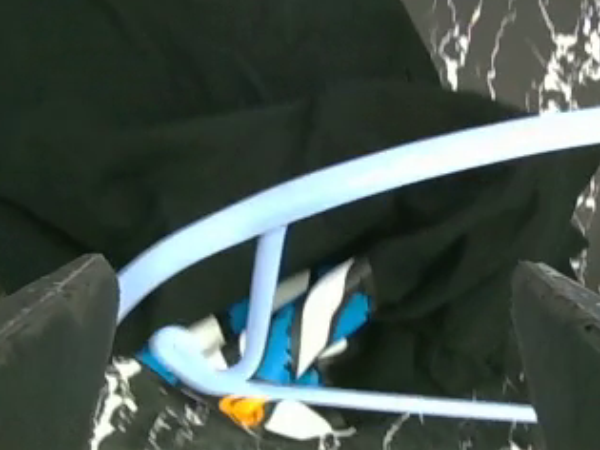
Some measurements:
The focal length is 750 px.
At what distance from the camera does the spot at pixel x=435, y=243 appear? About 396mm from the camera.
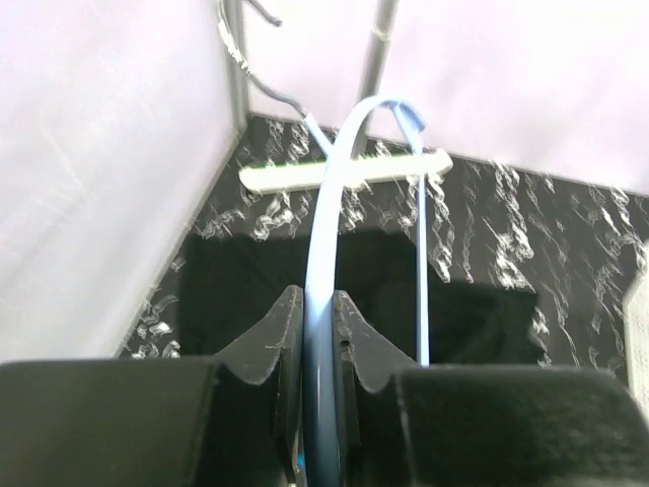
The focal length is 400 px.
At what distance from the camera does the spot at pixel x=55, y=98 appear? About 347mm from the camera.
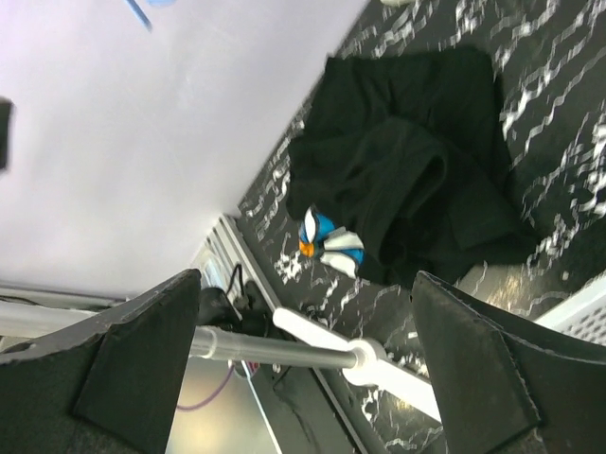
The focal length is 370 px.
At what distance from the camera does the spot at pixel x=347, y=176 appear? About 455mm from the camera.
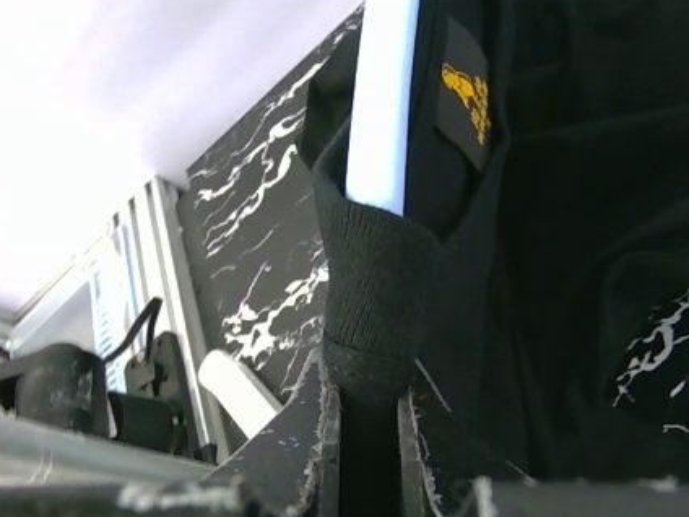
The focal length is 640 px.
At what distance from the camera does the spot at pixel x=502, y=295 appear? About 380mm from the camera.
